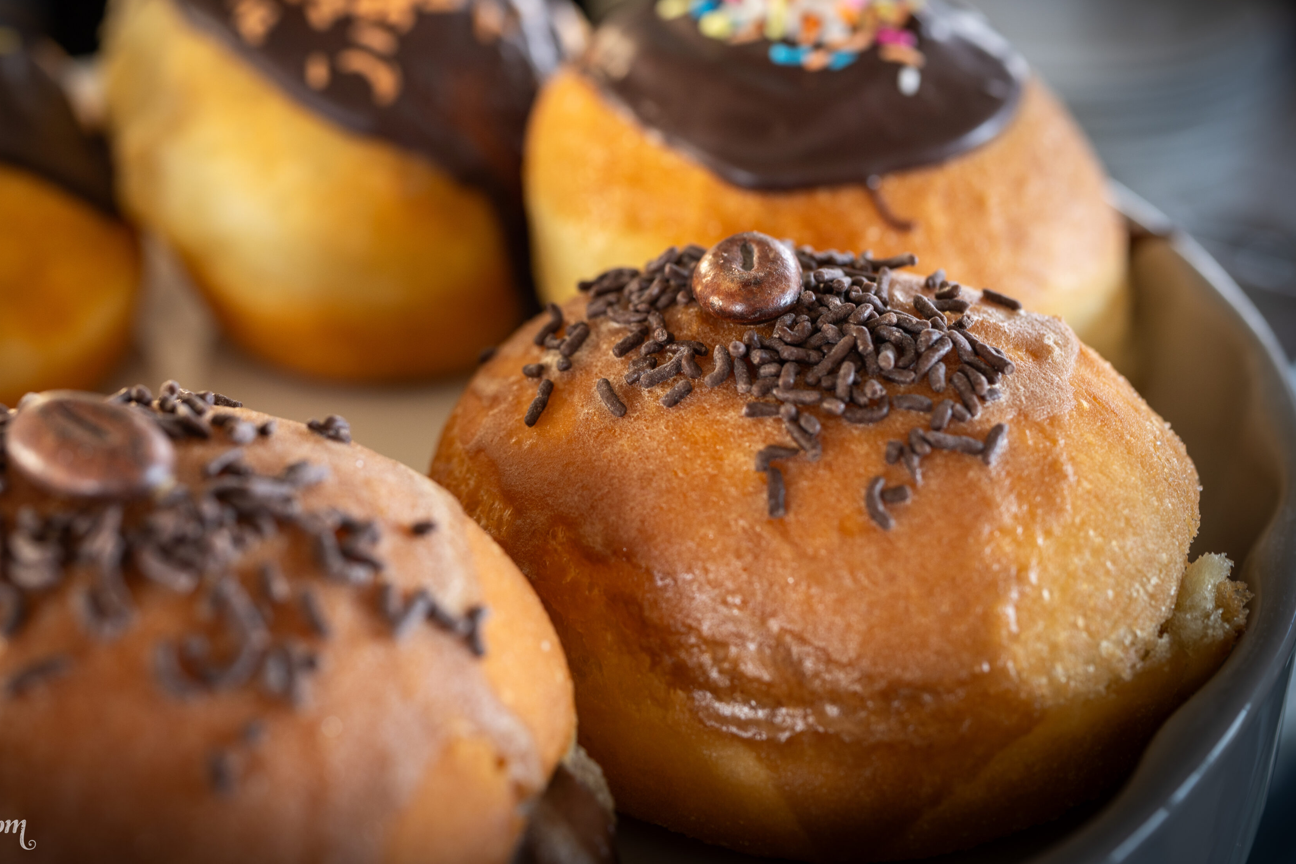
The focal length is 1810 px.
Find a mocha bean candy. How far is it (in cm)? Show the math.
Position in the image: (89, 446)
Endpoints: (8, 428), (175, 465)
Size in pixels = √((175 − 8)² + (465 − 428)²) = 171 px
Real size ≈ 1.7 cm
Distance from the camera = focal length × real size ÷ size in pixels = 1810 × 1.7 ÷ 171 = 18.0 cm
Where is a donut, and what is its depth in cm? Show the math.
Position in the image: (821, 144)
Endpoints: (541, 97), (1106, 186)
Size in pixels = √((1106 − 541)² + (186 − 97)²) = 572 px
Real size ≈ 8.1 cm
Distance from the camera = focal length × real size ÷ size in pixels = 1810 × 8.1 ÷ 572 = 25.6 cm
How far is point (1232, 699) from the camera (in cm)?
18.8
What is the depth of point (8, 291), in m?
0.282
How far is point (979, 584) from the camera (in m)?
0.191
